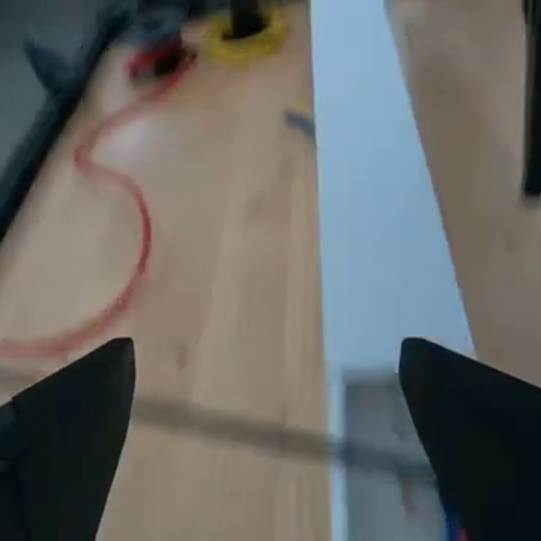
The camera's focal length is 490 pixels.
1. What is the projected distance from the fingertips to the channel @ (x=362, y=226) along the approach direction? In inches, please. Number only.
4.4
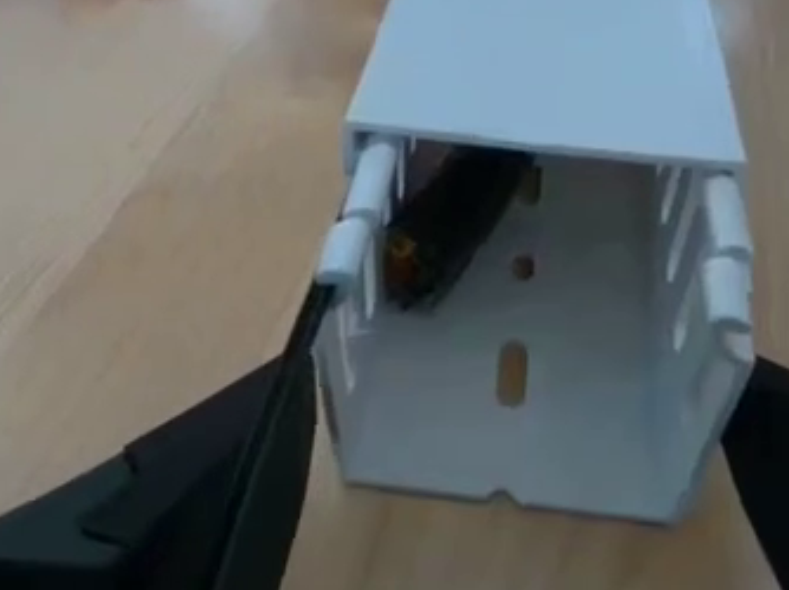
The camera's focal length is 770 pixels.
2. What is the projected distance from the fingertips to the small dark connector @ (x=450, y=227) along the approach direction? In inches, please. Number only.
1.2
